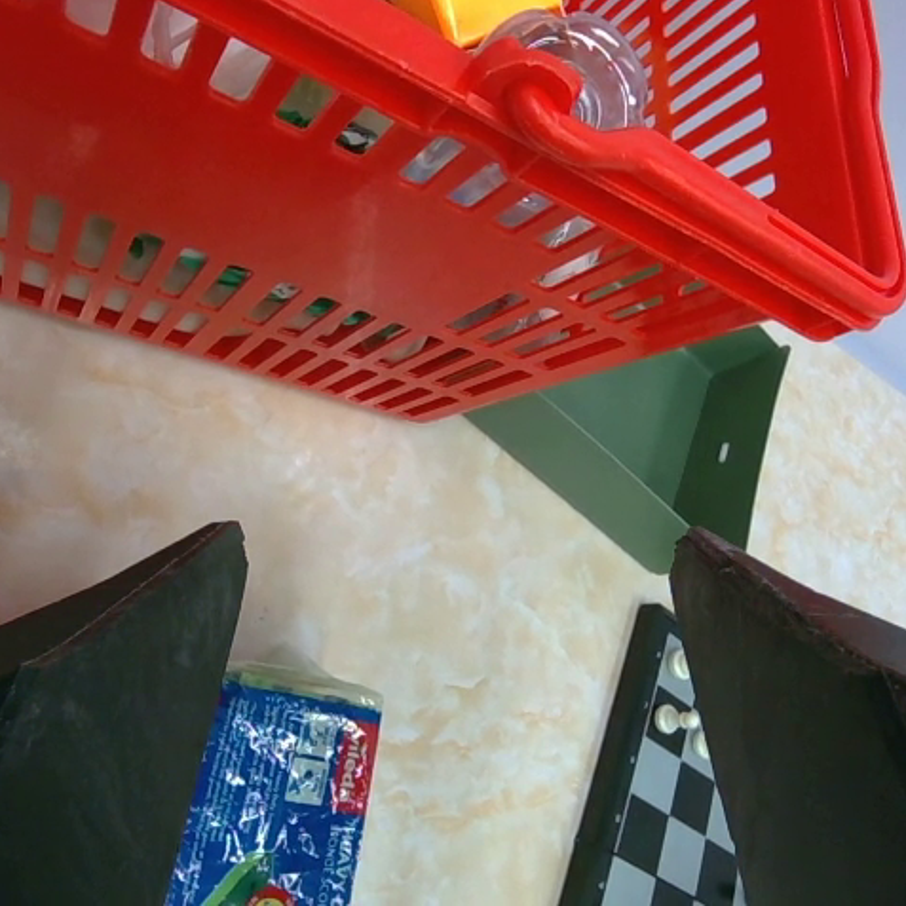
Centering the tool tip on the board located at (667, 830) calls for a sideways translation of 12.0 cm right.
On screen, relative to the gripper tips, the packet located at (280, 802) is lower.
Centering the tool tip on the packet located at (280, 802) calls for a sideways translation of 5.7 cm left.
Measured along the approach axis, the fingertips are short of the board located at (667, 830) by 2.2 cm.
